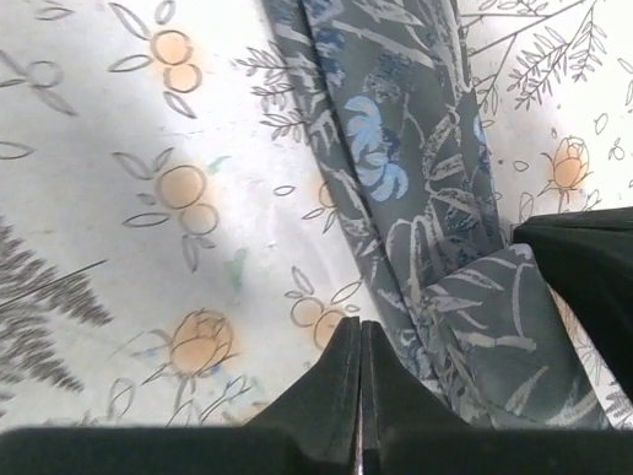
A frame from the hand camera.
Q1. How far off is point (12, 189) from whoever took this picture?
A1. Roughly 0.139 m.

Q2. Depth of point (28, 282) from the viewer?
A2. Roughly 0.141 m.

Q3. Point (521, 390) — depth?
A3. 0.144 m, roughly.

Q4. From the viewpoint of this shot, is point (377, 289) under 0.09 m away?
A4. nope

